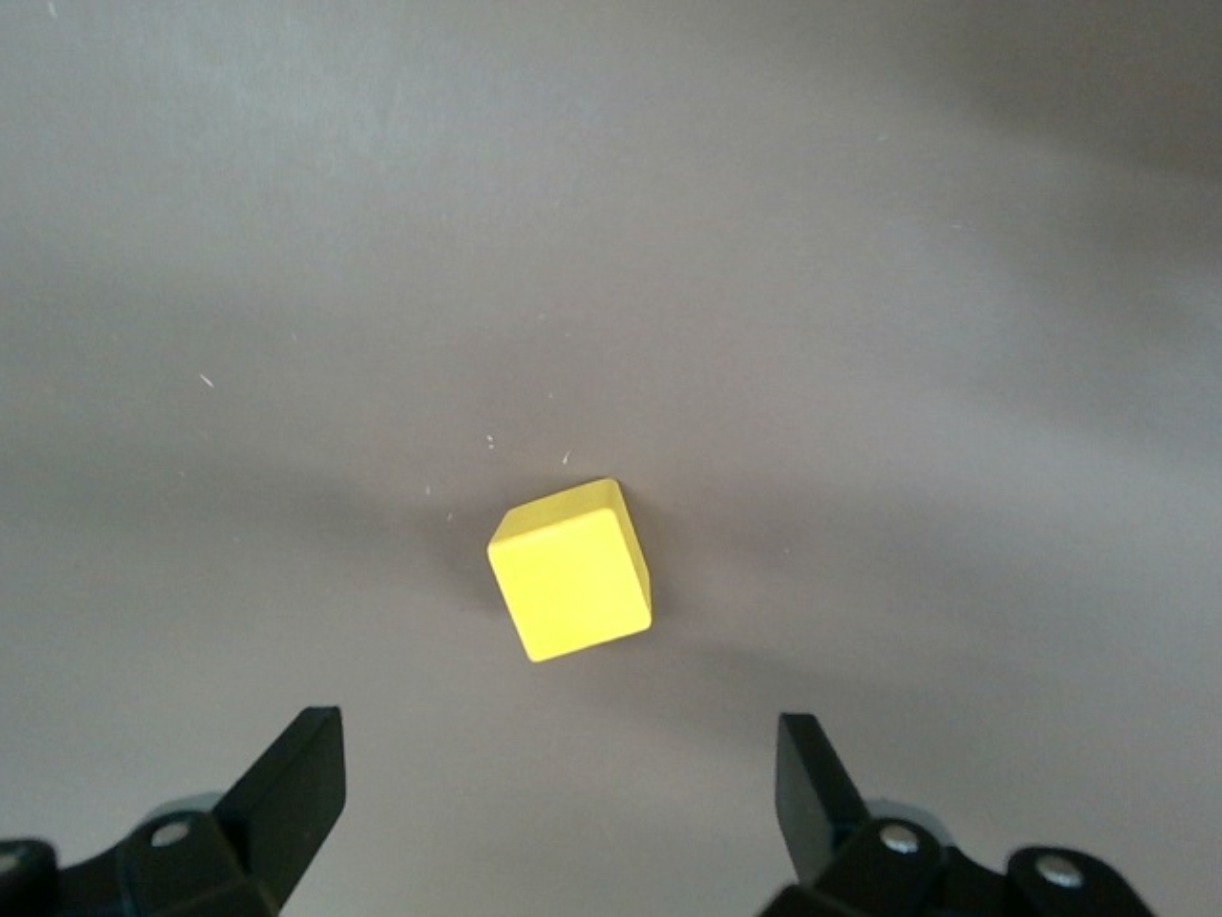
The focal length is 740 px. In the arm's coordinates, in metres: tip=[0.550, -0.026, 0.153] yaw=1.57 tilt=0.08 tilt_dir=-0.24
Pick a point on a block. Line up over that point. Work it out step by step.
Block: pixel (566, 558)
Where the gripper would land: (588, 569)
Error right in the picture: about -0.008 m
Error up in the picture: about 0.004 m
Picture right, in the arm's axes = (cos(yaw), sin(yaw)) = (cos(1.57), sin(1.57)) = (0.001, 1.000)
Picture up, in the arm's axes = (-sin(yaw), cos(yaw)) = (-1.000, 0.001)
Move = error right * picture right + error up * picture up = -0.008 * (0.001, 1.000) + 0.004 * (-1.000, 0.001) = (-0.004, -0.008) m
Target = tip + move = (0.550, -0.026) + (-0.004, -0.008) = (0.546, -0.034) m
Distance to move = sqrt((-0.004)^2 + (-0.008)^2) = 0.009 m
Lined up already (within 0.02 m)? 0.009 < 0.02, so yes
